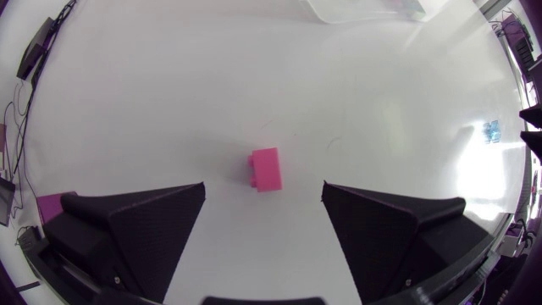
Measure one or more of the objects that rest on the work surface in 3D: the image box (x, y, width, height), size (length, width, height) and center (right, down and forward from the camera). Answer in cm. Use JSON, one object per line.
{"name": "pink toy brick", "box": [247, 147, 35, 45], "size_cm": [3.1, 2.5, 3.2], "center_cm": [-0.6, 1.4, 15.6]}

